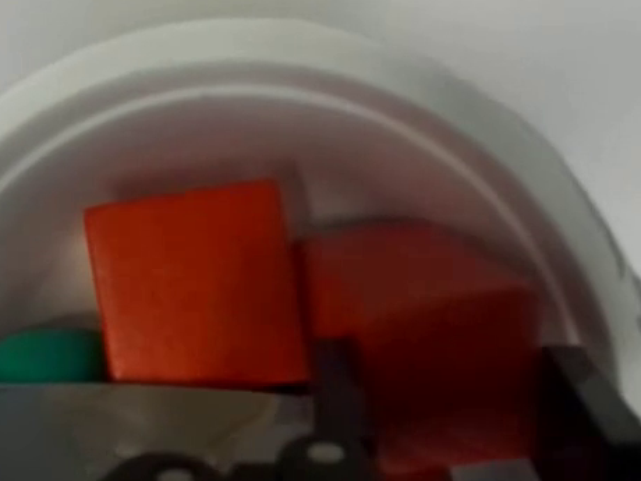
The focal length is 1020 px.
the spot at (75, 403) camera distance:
187 mm
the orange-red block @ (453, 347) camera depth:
162 mm
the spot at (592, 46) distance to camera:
245 mm
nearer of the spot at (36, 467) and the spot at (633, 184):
the spot at (36, 467)
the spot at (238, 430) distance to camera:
187 mm
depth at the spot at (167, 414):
187 mm
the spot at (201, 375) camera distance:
192 mm
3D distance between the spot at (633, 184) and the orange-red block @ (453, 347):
101 mm
